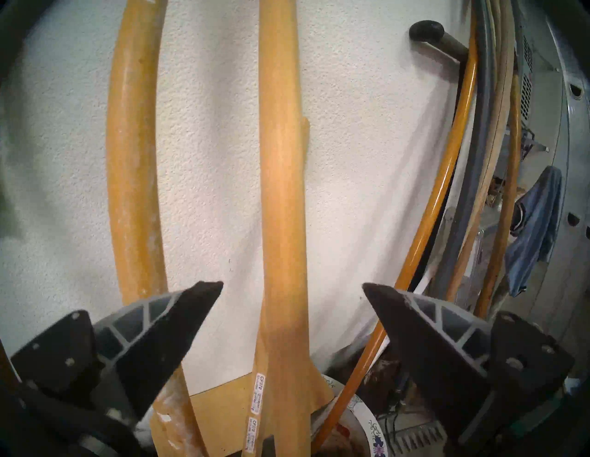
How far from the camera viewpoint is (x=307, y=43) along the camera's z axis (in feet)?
0.81

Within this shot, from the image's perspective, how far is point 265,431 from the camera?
0.23 m

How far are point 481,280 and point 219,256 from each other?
83.4cm

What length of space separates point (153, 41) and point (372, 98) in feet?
1.08

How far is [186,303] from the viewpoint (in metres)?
0.08

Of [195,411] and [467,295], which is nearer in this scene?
[195,411]

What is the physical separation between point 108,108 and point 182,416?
17.3 centimetres

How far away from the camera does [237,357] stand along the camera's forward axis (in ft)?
1.41

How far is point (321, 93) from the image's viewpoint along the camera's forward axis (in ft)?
0.94

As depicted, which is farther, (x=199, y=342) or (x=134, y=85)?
(x=199, y=342)

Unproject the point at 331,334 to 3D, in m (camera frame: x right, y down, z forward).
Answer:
(0.106, 0.295, 0.601)

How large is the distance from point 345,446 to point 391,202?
0.61 m

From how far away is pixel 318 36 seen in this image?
0.815 ft

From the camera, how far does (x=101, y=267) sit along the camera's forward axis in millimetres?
230

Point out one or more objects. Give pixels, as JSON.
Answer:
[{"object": "round dowel", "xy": [282, 203]}]

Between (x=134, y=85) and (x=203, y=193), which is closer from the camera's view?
(x=134, y=85)

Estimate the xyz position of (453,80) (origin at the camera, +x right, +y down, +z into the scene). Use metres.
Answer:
(0.359, -0.330, 0.425)

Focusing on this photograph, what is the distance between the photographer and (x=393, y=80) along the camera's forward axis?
0.34 m
